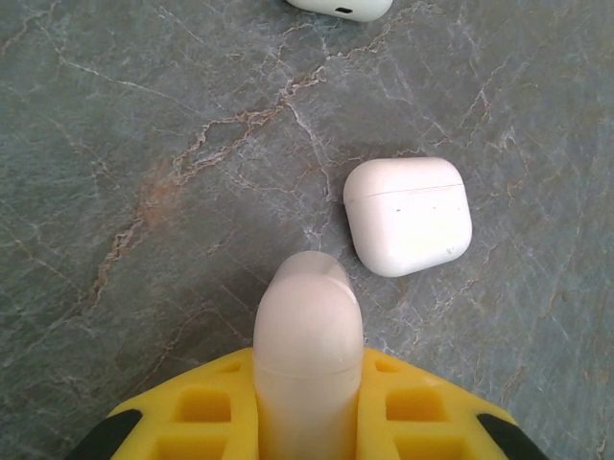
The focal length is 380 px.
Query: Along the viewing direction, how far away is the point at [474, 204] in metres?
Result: around 0.195 m
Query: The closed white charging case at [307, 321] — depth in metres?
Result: around 0.064 m
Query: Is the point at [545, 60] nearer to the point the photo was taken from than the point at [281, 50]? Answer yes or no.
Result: no
